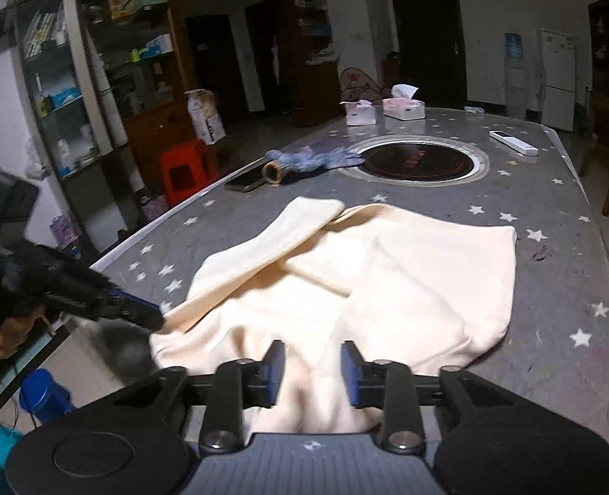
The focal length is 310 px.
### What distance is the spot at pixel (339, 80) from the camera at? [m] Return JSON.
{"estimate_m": 3.97}

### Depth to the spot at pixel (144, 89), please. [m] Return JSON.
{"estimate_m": 2.02}

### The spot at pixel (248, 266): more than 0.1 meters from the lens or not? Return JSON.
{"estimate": true}

